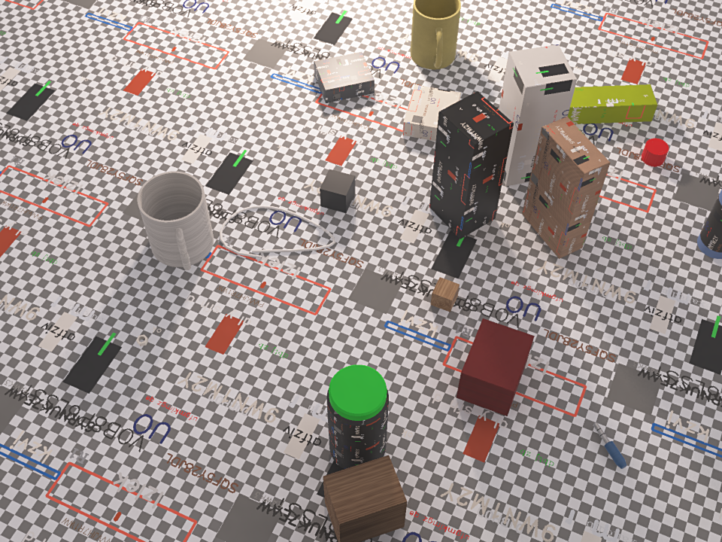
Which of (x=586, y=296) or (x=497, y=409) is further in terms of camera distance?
(x=586, y=296)

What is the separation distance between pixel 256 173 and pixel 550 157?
0.446m

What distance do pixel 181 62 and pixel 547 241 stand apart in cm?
67.8

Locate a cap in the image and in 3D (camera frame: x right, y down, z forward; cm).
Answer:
(654, 152), at (44.2, -17.8, 139.1)

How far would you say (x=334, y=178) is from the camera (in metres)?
1.340

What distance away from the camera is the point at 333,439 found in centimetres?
107.2

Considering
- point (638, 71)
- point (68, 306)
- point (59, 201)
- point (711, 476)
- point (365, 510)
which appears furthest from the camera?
point (638, 71)

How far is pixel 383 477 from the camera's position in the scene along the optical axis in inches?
40.65

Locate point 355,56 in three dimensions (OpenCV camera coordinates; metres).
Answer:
(-0.009, -0.350, 1.509)

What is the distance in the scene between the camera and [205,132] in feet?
4.749

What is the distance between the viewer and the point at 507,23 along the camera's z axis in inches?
63.03

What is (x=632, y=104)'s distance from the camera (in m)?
1.435

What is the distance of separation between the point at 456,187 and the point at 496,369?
0.893 ft

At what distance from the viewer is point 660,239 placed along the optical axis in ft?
4.358

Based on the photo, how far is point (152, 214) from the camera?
130.0 centimetres

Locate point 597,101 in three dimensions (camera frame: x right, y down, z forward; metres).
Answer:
(0.368, -0.264, 1.438)

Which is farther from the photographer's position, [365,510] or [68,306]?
[68,306]

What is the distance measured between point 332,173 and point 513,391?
0.433 meters
